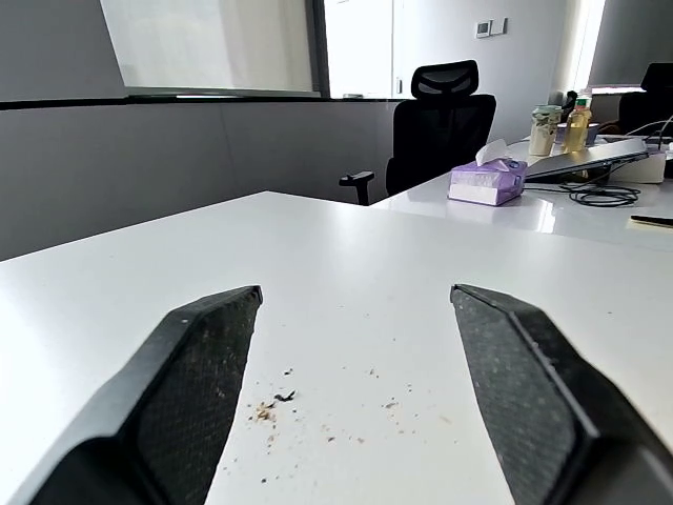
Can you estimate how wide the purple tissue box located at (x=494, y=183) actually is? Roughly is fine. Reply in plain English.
Around 7 centimetres, I'd say.
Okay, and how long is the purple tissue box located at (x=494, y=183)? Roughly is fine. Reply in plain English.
Maybe 13 centimetres.
